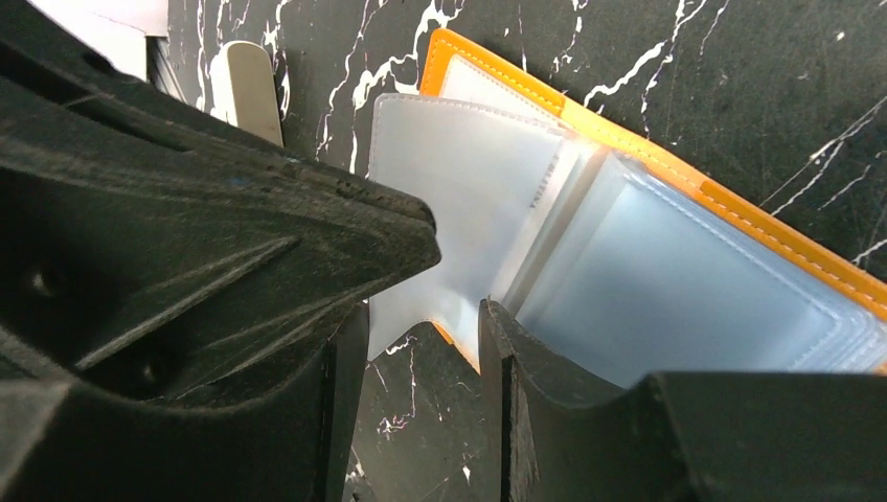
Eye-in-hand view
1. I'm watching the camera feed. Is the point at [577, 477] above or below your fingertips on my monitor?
below
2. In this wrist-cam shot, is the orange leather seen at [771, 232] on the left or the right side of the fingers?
right
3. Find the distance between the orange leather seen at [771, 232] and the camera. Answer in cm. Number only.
9.4
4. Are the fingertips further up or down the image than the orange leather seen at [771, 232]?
down
